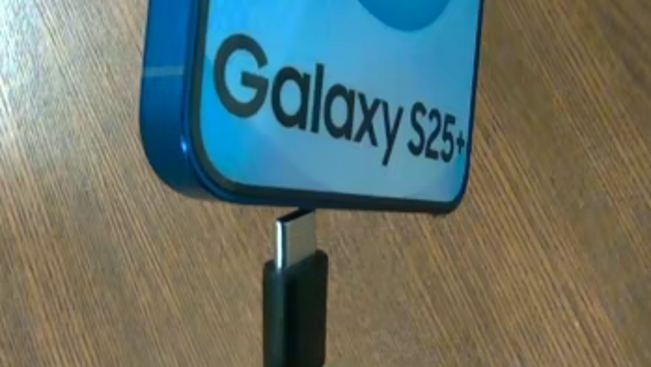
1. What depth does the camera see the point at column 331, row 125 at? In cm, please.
Roughly 7.9 cm from the viewpoint.
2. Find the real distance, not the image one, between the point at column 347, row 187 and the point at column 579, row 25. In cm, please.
Somewhere around 19.4 cm.
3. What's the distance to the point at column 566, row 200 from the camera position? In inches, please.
Maybe 8.9 in.
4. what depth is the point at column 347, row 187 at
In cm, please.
8.4 cm from the camera.
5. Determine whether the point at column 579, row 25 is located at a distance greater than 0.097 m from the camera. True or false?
true
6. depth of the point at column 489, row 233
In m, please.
Looks like 0.225 m.
